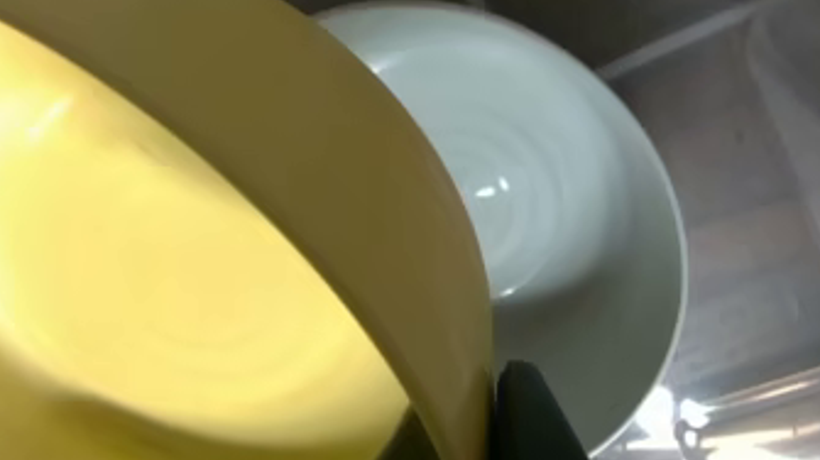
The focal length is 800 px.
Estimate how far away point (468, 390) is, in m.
0.079
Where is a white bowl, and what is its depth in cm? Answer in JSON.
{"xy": [542, 145], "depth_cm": 20.8}
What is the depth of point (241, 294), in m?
0.129
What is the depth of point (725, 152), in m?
0.216
